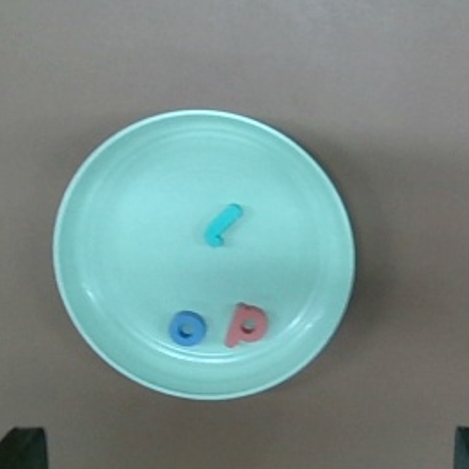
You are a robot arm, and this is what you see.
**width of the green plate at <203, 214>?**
~198 mm

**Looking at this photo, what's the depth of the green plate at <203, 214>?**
~469 mm

